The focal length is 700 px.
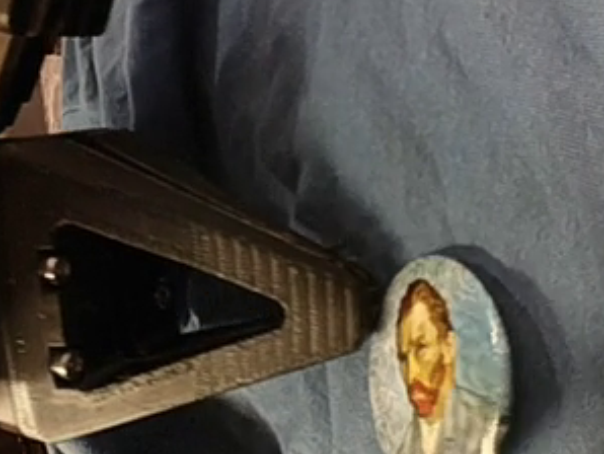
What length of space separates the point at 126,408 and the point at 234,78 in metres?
0.094

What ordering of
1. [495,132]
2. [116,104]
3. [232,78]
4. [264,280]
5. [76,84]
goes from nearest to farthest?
[495,132] → [264,280] → [232,78] → [116,104] → [76,84]

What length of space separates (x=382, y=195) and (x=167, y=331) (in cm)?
6.8

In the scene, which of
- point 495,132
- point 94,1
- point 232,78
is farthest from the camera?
point 232,78

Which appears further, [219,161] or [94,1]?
[219,161]

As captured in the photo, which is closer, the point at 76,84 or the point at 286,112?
the point at 286,112

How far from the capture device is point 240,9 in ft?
0.611

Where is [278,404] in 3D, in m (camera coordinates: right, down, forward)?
(-0.006, 0.045, 0.173)

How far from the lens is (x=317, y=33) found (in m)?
0.152

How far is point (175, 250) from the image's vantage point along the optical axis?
5.22 inches

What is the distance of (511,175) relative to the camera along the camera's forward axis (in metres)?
0.107

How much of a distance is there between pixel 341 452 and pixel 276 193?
0.209 ft

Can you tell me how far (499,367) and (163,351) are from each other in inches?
2.79

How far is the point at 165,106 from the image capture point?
208mm

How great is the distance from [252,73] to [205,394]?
3.36 inches

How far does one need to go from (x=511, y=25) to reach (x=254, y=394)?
0.120 metres

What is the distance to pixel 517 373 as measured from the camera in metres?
0.106

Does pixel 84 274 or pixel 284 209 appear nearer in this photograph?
pixel 84 274

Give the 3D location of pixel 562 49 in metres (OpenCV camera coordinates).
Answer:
(0.039, -0.026, 0.097)

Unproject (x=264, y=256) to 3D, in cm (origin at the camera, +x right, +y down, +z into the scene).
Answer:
(-0.7, 0.5, 13.0)

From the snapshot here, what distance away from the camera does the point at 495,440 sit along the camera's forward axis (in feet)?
0.351

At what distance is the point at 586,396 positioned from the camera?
94 mm

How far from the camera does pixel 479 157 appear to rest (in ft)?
0.370
